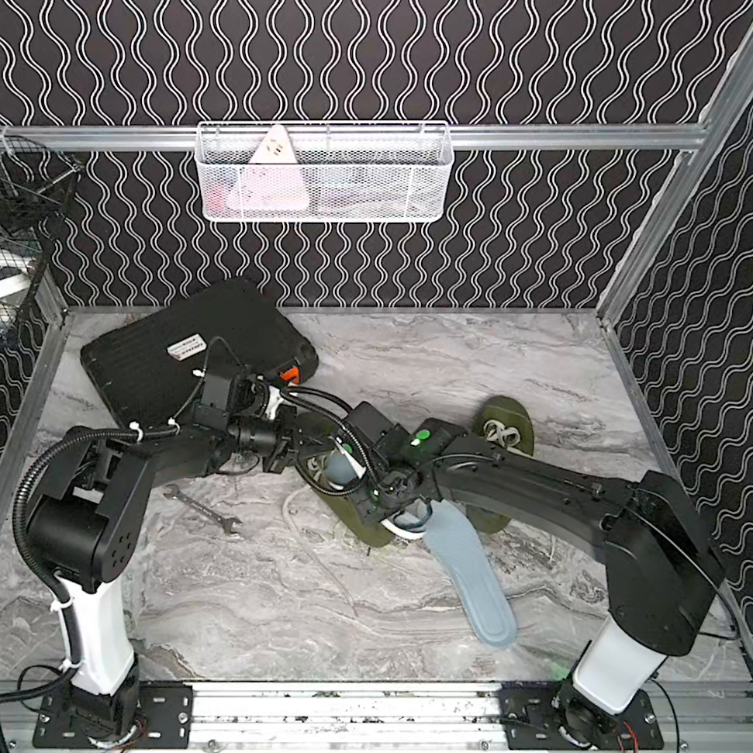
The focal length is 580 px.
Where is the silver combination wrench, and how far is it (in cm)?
(228, 522), 92.7 cm
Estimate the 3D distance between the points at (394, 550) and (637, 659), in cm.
39.8
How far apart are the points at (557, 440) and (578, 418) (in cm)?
6.8
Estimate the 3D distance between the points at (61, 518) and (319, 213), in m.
0.614
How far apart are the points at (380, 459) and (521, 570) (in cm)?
38.6
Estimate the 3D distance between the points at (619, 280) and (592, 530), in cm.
86.3
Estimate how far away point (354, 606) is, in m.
0.857
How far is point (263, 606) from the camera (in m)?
0.856
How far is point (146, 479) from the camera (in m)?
0.541
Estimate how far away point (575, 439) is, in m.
1.037
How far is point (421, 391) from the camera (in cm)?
110.6
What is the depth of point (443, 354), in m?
1.160
